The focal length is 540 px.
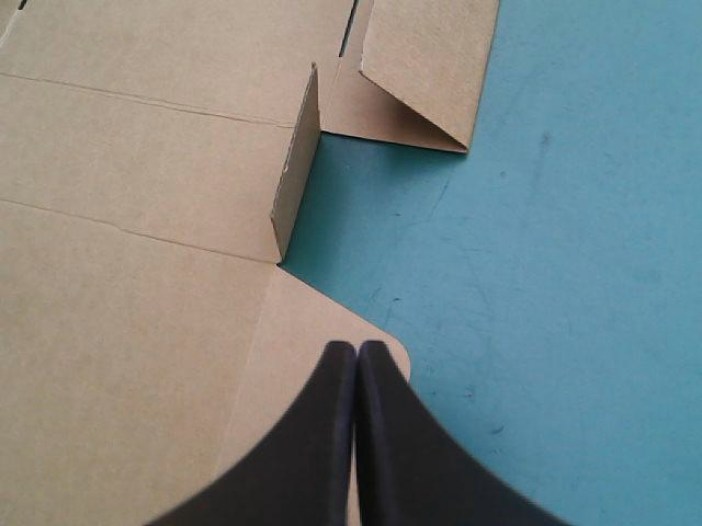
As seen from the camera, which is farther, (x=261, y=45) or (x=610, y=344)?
(x=261, y=45)

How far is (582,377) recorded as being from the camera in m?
0.308

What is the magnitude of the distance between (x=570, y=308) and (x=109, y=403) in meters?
0.287

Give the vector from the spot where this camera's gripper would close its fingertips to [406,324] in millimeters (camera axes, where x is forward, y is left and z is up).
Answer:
(208, -33, -21)

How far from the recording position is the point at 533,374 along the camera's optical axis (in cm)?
31.2

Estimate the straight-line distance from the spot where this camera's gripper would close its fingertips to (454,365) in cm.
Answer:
21.1

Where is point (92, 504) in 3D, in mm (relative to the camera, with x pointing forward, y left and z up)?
(322, 151, -157)

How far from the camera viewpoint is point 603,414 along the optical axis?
301 millimetres

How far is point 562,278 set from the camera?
32.7 cm

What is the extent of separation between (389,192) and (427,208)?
27 millimetres

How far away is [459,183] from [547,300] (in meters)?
0.092

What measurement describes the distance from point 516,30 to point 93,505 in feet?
1.350

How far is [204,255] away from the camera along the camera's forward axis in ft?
1.187

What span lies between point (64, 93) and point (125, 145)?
0.073 meters

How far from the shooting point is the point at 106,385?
0.343m

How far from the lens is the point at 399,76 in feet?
1.050

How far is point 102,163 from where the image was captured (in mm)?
395

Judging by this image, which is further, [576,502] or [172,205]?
[172,205]

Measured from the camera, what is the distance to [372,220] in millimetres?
355

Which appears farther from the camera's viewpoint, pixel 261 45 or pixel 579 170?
pixel 261 45

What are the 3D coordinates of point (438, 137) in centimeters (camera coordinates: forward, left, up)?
(36.6, -6.0, 6.8)

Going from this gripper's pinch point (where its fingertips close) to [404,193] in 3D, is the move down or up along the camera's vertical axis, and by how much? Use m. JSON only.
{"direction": "up", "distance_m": 0.061}

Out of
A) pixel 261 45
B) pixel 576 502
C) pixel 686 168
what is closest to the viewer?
pixel 576 502

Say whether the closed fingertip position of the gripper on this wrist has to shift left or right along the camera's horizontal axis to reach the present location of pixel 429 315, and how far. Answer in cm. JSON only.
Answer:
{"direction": "right", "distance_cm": 4.7}

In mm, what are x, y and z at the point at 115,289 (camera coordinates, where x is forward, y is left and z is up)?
(363, 156, -35)

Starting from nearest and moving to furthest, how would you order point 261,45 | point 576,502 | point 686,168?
point 576,502
point 686,168
point 261,45

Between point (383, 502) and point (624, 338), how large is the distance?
0.292 metres
